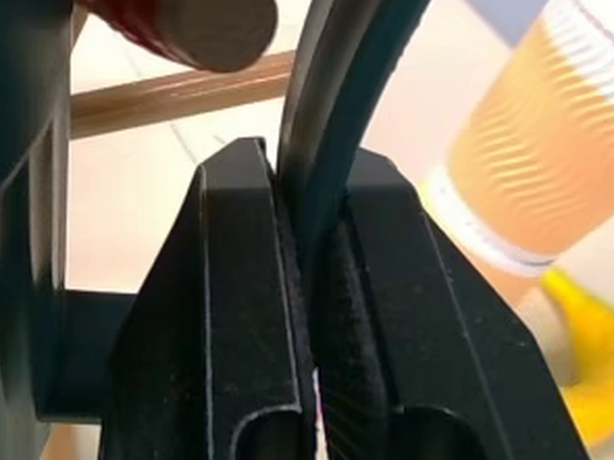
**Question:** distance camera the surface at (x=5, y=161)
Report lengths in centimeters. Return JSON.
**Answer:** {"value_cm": 6.6}

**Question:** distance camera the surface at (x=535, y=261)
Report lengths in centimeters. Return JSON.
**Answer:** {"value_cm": 29.6}

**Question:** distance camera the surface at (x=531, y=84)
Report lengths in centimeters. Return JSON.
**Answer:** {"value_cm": 25.9}

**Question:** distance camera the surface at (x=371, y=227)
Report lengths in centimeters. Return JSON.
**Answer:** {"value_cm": 7.4}

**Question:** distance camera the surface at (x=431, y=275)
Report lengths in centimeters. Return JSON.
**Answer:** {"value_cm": 7.1}

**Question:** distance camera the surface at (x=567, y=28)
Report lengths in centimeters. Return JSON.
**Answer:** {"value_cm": 24.5}

